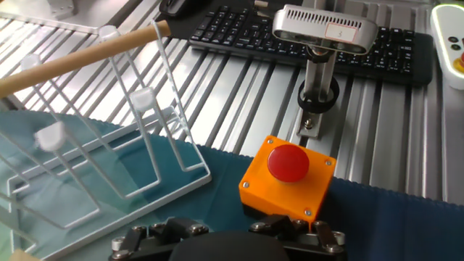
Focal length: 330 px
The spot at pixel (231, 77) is 0.0 centimetres above the table.
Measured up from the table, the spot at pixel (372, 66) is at 1.9 centimetres.
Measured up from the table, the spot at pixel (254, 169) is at 6.4 centimetres.
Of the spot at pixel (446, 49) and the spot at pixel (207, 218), the spot at pixel (207, 218) is lower.
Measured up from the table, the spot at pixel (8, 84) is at 18.2 centimetres.
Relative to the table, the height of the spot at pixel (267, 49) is 2.1 centimetres.
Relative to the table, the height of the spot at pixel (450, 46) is 2.8 centimetres.
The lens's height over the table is 35.7 centimetres.
